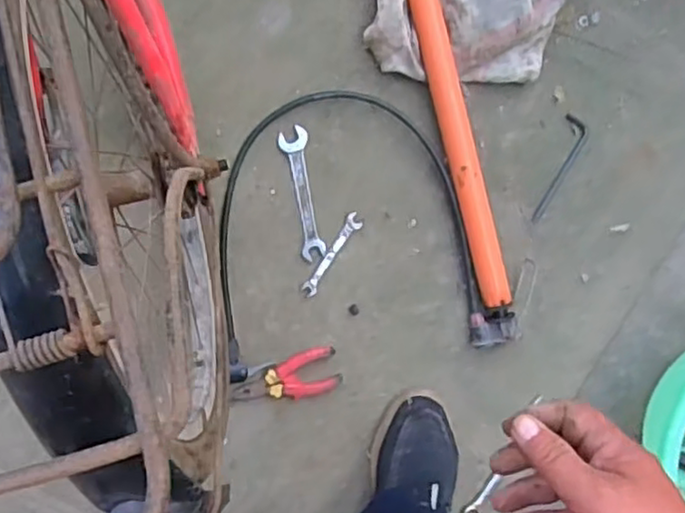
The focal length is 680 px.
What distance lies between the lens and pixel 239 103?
2.560ft

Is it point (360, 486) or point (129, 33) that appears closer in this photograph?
point (129, 33)

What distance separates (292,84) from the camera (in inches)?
30.96

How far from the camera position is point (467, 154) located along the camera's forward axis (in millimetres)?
807

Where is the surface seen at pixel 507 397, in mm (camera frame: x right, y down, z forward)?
(206, 177, 869)

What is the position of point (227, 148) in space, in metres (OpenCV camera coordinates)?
(-0.133, -0.125, 0.783)

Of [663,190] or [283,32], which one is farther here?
[663,190]

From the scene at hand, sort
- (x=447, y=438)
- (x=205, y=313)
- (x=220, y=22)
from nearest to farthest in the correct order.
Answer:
(x=205, y=313), (x=220, y=22), (x=447, y=438)

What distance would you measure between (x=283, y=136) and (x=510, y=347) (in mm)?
384

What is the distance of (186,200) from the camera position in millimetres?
546

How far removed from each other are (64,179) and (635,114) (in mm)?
793

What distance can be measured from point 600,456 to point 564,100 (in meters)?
0.56

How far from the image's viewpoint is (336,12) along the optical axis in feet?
2.56

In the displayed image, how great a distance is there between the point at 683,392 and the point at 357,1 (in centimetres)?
59.0

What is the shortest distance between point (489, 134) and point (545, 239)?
0.496 feet

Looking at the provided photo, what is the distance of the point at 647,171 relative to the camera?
0.89 metres

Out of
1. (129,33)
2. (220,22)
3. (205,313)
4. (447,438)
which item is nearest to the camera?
(129,33)

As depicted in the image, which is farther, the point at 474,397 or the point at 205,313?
the point at 474,397

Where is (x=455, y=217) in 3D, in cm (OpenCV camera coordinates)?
(13.7, -4.7, 83.5)

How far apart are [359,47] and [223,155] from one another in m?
0.20

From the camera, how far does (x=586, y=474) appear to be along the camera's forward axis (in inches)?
14.82

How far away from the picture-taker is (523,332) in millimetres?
873

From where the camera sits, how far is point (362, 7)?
31.01 inches
